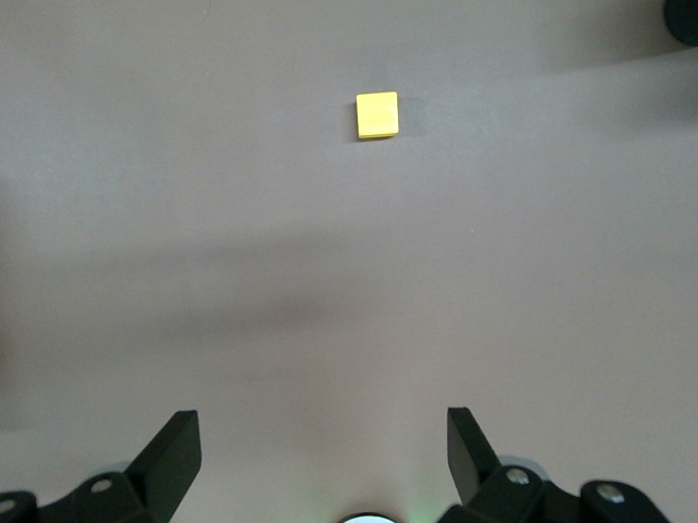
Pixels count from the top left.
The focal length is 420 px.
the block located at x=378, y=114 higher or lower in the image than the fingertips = higher
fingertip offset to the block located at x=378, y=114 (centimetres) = 4.8 right, 20.0 up, 38.1 forward
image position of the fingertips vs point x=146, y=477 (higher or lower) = higher
